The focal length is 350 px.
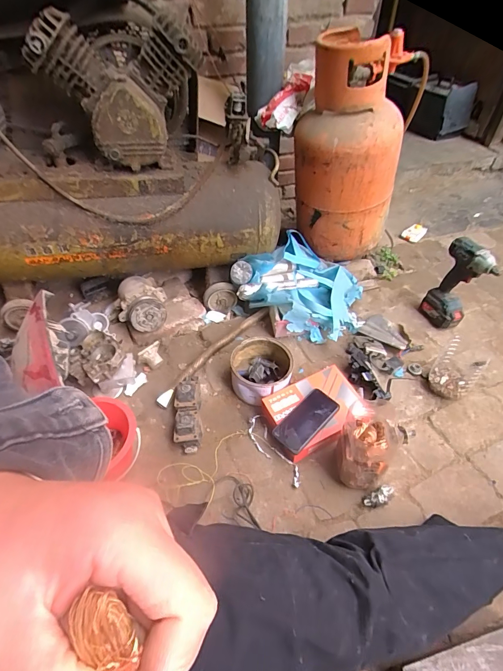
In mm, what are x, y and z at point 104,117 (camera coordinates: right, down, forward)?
(-300, -443, 718)

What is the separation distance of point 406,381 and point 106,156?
89.1cm

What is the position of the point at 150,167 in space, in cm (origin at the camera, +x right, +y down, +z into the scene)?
(-23.8, -39.5, 83.2)

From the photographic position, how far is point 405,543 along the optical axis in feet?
1.66

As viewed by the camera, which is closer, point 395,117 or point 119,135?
point 119,135

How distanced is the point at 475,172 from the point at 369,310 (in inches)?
48.51

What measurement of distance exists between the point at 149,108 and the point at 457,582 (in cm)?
99.6

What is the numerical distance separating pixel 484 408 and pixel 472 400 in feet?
0.09

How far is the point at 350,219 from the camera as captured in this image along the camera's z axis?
1.09 meters

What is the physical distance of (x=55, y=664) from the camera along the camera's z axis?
10.9cm

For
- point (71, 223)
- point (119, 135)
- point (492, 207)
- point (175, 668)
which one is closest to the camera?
point (175, 668)

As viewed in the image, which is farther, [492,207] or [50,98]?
[492,207]

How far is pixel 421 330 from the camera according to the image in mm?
1041

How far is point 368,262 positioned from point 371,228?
15.7 centimetres

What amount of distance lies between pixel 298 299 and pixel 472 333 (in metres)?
0.52

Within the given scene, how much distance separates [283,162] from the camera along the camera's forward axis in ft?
4.54

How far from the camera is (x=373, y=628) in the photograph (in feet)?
1.39

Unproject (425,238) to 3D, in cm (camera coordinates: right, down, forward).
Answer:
(68.2, -38.0, 137.9)

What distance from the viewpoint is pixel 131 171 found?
2.701 feet

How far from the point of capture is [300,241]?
1178mm

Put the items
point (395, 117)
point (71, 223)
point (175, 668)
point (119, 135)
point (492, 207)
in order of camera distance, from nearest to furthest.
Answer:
point (175, 668) < point (119, 135) < point (71, 223) < point (395, 117) < point (492, 207)

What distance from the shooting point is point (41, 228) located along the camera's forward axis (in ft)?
2.76
